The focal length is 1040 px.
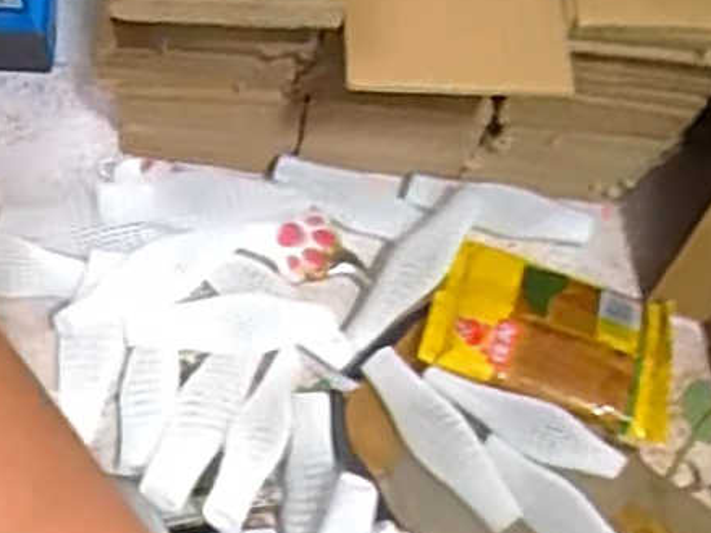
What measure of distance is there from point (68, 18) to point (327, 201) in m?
0.160

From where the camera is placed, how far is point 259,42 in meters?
0.405

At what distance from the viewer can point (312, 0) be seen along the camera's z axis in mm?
358

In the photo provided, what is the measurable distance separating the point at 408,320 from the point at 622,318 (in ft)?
0.323

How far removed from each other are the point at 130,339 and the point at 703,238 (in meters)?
0.254

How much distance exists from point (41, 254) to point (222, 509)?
0.151 meters

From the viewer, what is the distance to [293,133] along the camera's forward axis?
0.481m

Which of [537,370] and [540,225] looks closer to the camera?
[537,370]

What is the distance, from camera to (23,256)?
1.543 feet

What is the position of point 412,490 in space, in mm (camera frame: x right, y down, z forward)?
(24, 94, 436)

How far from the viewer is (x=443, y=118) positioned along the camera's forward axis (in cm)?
46.0

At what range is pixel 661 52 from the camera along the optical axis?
401mm

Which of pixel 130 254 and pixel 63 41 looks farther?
pixel 63 41

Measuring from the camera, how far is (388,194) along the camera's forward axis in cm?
51.2

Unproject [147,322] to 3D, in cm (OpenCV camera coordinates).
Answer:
(-8.9, 2.4, 44.4)

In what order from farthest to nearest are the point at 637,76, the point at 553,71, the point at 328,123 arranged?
the point at 328,123, the point at 637,76, the point at 553,71

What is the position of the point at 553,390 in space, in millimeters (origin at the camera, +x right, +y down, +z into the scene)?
(85, 53, 452)

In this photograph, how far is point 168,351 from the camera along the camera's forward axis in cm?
45.0

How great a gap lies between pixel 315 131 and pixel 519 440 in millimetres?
168

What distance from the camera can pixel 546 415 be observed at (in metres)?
0.439

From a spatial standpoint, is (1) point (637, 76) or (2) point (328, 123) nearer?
(1) point (637, 76)

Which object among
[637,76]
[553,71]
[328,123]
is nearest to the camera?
[553,71]

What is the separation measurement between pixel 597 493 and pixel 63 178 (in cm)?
28.7
